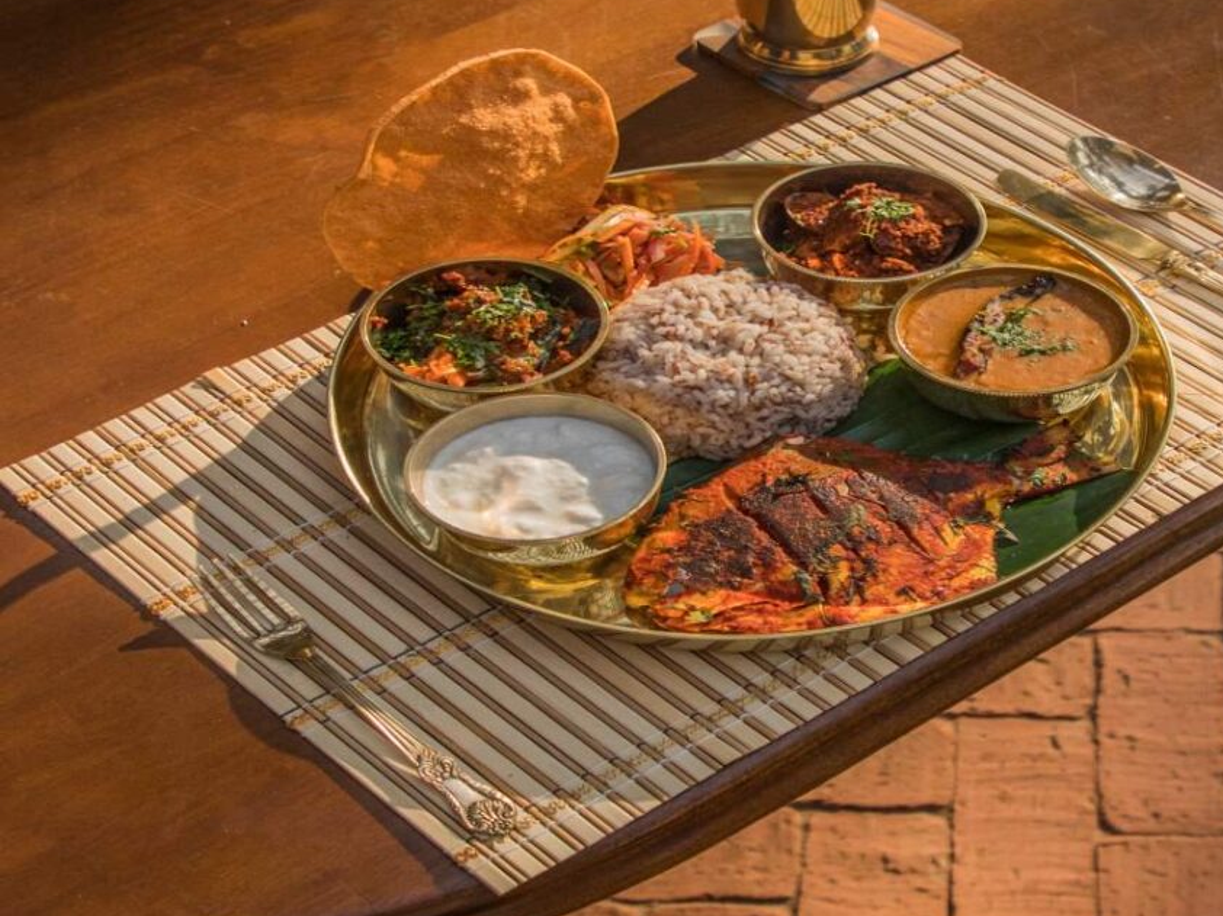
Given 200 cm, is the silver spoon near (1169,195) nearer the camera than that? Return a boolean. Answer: true
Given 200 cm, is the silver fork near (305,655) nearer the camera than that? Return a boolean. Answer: true
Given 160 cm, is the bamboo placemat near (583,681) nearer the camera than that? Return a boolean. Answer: true
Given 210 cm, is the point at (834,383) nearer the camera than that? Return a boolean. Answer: true
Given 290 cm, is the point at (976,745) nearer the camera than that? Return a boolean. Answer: true
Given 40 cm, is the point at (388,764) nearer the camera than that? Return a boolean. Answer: false
